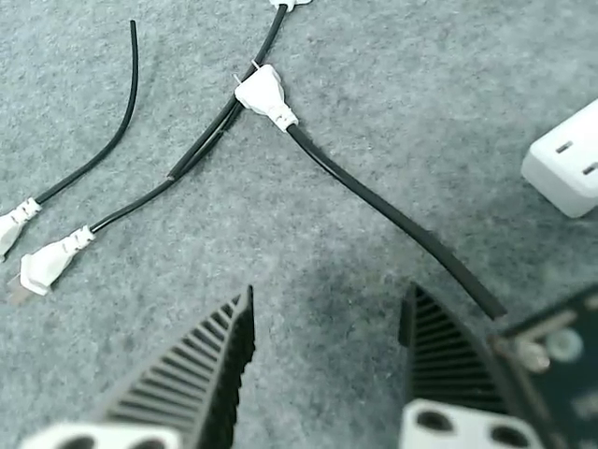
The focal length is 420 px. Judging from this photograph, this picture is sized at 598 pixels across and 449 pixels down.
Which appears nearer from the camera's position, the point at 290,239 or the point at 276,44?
the point at 290,239

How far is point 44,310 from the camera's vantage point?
18.7 cm

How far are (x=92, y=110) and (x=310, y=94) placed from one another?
120mm

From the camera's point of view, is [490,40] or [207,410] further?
[490,40]

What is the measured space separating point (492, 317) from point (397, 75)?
11.0 cm

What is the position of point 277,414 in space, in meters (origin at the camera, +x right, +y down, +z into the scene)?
(-0.007, 0.066, 0.148)

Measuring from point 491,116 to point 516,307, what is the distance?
7.5 cm

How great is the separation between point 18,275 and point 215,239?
9.0 centimetres

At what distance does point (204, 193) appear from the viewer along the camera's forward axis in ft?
0.619

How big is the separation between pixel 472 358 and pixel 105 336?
143 mm

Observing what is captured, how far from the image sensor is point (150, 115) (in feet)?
0.704

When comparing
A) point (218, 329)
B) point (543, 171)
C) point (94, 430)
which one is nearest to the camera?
point (94, 430)

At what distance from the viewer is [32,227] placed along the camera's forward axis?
0.679 ft

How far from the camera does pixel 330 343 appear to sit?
0.152 m

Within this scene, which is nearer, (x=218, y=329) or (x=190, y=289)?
(x=218, y=329)

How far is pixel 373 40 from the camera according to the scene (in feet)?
0.637

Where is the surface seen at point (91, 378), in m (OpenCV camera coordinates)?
(-0.083, 0.061, 0.170)

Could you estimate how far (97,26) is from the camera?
251mm

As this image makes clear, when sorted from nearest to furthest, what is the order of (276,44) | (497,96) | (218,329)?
1. (218,329)
2. (497,96)
3. (276,44)

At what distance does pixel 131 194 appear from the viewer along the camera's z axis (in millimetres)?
200

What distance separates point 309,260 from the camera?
0.165 metres

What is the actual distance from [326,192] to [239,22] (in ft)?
0.368

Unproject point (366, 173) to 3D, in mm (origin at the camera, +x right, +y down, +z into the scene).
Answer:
(28, -21, 172)
